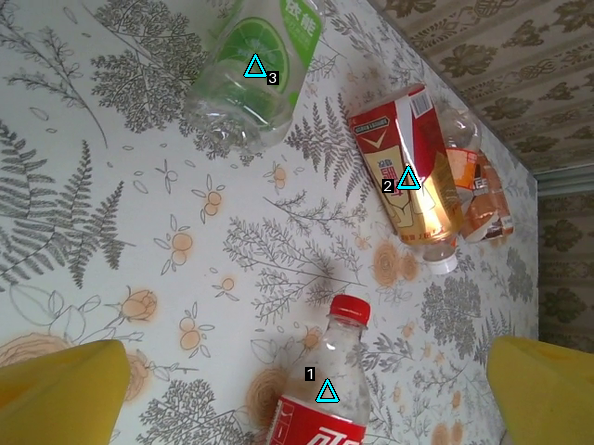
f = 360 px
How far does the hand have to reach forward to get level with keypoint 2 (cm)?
23.4

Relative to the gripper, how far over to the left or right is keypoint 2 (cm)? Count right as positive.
9.2

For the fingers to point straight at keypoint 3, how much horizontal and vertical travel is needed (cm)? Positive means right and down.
(-2.8, -6.3)

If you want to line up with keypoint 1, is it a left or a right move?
right

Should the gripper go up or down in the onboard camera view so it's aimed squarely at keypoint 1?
down

